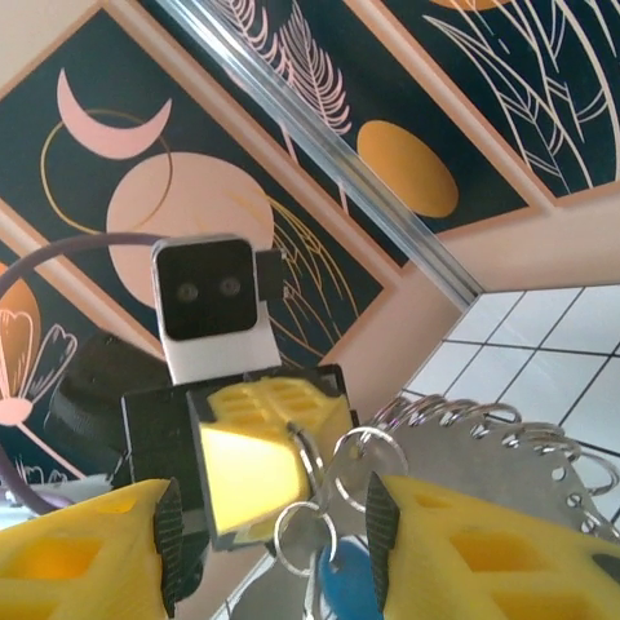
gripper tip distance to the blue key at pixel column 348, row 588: 0.056 metres.
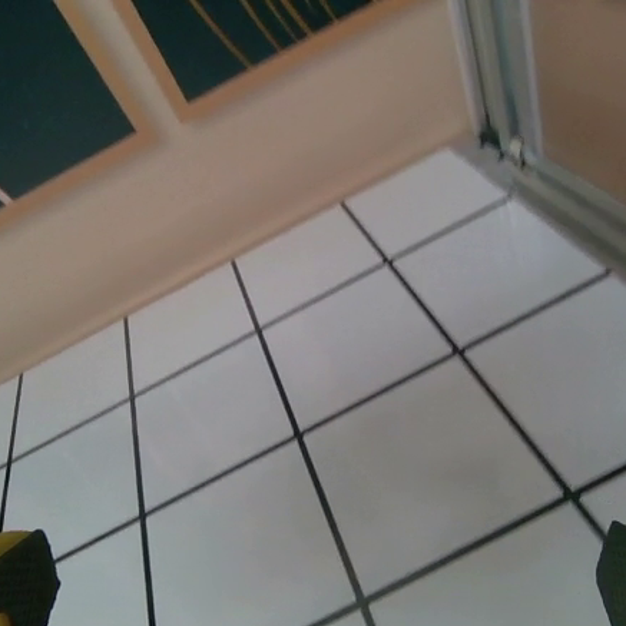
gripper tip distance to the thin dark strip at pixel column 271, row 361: 0.275 metres.
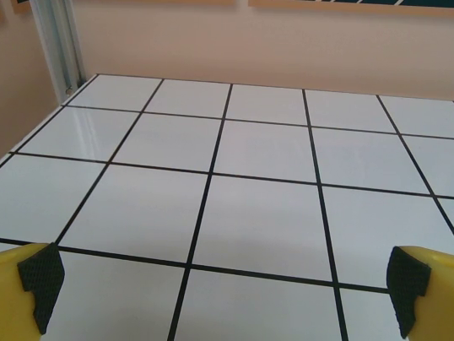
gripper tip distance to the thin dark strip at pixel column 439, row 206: 0.265 metres.
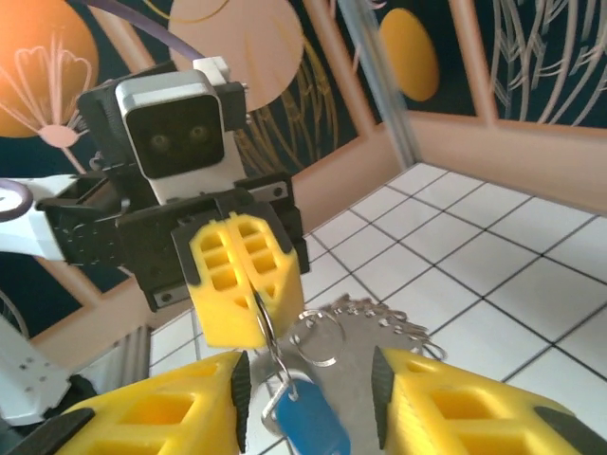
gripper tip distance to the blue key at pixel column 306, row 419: 0.062 metres.
